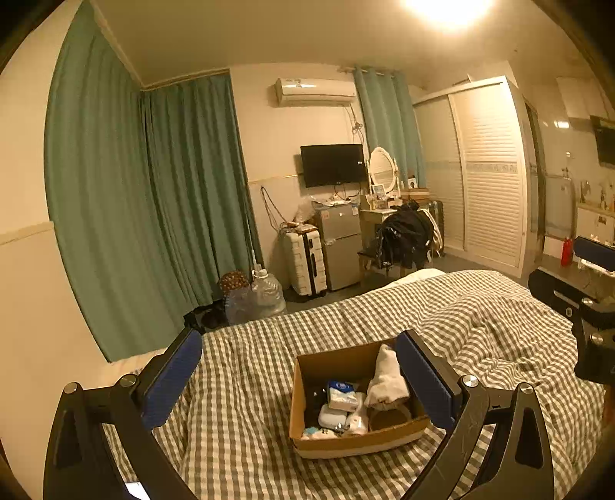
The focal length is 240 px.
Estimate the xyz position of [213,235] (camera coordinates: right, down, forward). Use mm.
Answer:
(-869, -282, 2316)

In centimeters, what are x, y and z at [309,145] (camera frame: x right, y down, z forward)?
(11.4, -121.1, 223.1)

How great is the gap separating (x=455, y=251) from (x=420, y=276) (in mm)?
2175

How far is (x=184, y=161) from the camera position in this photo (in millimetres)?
2031

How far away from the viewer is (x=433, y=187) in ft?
8.80

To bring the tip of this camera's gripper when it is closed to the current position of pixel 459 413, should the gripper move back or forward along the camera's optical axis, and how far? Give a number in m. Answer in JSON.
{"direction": "back", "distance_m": 0.078}

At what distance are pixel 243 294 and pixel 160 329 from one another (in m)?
0.81

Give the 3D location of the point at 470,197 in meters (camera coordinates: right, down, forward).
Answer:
(2.000, -0.765, 2.132)

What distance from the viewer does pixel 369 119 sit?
236.6cm

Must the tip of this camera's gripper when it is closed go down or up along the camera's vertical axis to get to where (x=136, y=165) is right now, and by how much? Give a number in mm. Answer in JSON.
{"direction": "up", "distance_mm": 843}

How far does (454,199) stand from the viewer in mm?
2393

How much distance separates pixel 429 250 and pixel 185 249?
220.8 cm

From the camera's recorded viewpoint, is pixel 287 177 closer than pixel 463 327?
No

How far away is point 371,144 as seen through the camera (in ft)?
8.08

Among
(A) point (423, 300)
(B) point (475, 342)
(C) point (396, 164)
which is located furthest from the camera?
(C) point (396, 164)

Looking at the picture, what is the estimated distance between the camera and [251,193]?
2274mm

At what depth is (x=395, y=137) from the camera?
2.51m

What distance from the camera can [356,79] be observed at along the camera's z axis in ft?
7.26

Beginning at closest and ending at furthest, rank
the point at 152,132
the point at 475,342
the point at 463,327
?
the point at 475,342 → the point at 463,327 → the point at 152,132

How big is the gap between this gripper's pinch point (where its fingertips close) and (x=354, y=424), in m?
0.33

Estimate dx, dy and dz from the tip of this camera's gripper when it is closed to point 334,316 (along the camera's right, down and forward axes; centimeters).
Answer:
(10.8, 12.2, 54.4)

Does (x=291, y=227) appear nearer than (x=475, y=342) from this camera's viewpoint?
No

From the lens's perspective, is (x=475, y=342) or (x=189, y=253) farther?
(x=189, y=253)

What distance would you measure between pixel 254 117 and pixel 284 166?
2.069 feet

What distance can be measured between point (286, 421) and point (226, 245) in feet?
7.23

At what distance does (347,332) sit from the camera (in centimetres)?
60.9
